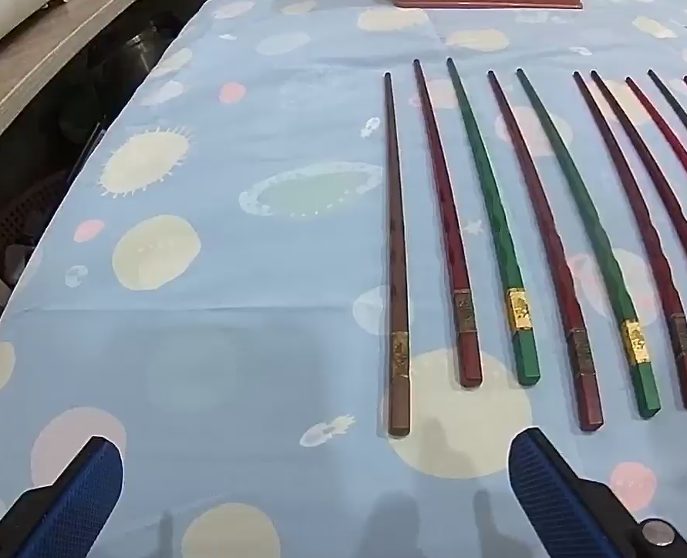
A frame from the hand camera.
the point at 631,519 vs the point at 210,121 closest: The point at 631,519.
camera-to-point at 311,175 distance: 25 cm.
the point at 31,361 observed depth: 19 cm.
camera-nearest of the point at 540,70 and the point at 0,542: The point at 0,542.
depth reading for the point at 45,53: 30 cm.
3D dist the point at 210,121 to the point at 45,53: 17 cm.
